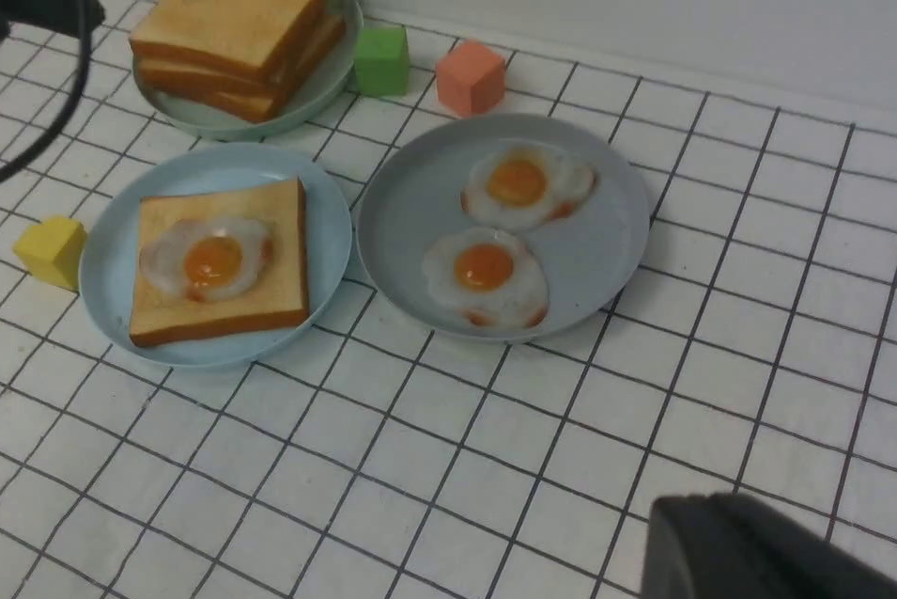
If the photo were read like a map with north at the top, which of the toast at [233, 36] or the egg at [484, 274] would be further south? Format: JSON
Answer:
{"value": "the egg"}
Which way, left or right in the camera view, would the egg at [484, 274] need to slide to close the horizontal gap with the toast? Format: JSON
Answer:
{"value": "left"}
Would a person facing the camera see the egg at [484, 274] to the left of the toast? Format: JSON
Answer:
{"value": "yes"}
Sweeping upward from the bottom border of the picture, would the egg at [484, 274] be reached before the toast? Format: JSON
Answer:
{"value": "yes"}
